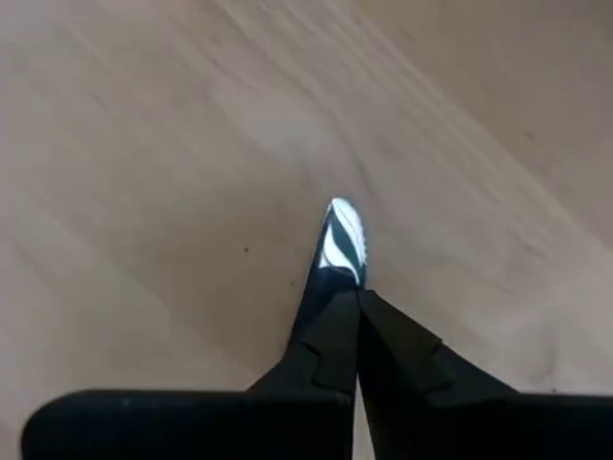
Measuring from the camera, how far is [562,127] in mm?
123

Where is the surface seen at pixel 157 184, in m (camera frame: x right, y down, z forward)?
(-0.039, -0.012, 0.109)

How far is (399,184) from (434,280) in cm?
2.9

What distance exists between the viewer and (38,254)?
105mm

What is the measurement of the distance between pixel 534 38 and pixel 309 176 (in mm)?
81

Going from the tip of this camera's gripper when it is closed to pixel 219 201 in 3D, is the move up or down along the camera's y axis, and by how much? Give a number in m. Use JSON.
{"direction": "up", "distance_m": 0.027}

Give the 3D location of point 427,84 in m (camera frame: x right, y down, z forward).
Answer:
(0.035, -0.042, 0.118)

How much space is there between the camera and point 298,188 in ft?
0.37

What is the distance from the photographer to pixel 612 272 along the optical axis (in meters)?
0.12

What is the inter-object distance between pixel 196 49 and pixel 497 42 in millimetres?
87

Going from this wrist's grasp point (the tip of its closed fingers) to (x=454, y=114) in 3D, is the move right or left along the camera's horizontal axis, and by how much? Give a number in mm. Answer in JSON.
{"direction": "right", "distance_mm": 30}

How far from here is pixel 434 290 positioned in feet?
0.39

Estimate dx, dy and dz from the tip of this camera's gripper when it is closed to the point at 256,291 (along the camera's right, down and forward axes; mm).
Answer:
(-27, -2, 3)

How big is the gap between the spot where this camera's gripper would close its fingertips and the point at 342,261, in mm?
12

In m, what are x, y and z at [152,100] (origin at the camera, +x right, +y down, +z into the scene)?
(-0.040, -0.034, 0.109)

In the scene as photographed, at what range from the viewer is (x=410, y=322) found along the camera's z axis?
3.25 inches

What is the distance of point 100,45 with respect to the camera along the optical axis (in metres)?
0.11

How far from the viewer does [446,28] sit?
0.12 m

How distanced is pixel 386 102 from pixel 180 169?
6.0 centimetres

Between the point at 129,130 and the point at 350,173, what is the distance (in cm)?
6.0

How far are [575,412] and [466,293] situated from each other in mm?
89

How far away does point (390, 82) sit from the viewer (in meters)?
0.12
